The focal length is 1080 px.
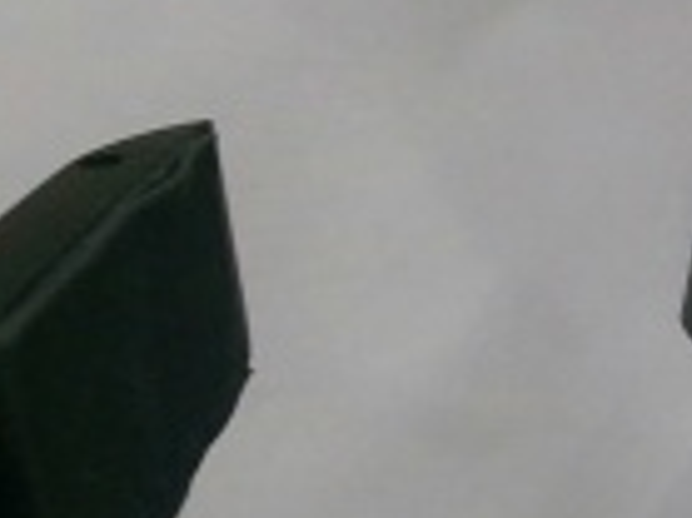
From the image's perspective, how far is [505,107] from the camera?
0.761ft

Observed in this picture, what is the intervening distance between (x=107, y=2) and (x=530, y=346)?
0.120 m

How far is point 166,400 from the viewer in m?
0.094

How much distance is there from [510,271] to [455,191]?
0.85 inches

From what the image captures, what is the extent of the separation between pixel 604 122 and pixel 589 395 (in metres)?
0.068

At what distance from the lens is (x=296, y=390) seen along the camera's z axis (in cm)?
19.4

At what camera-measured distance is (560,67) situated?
0.239 m

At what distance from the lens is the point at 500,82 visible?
23.6 centimetres

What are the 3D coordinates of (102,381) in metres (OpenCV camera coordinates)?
(-0.017, 0.009, 0.084)

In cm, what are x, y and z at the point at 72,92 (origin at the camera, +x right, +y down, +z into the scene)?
(-5.3, -3.3, 23.4)

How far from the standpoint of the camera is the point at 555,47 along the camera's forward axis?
0.243m

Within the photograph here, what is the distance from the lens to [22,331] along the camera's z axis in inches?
2.95

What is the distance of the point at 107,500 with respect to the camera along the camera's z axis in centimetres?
8.5

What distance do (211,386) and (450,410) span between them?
95 mm

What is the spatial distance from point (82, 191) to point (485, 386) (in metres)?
0.112

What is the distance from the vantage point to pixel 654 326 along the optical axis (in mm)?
200

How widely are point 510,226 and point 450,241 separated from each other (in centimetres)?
1.2

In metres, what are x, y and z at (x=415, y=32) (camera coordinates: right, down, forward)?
(0.016, -0.050, 0.245)
